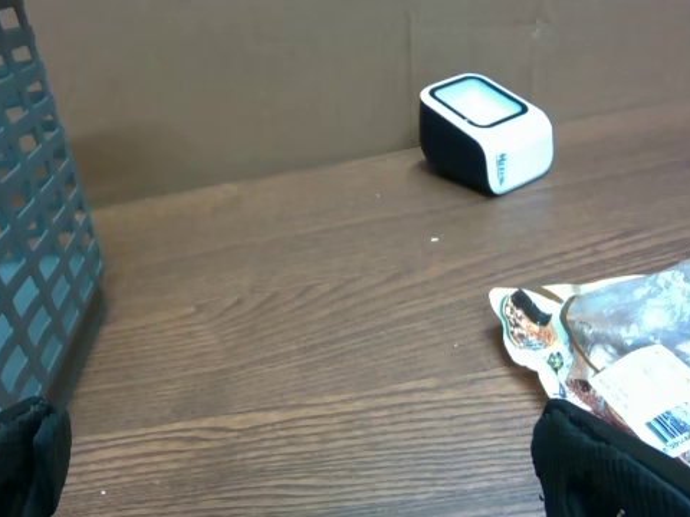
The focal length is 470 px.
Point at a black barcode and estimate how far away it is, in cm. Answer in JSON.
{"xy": [672, 425], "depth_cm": 21.3}
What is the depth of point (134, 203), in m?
0.609
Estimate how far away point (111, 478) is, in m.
0.272
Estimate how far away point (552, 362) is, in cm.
27.0
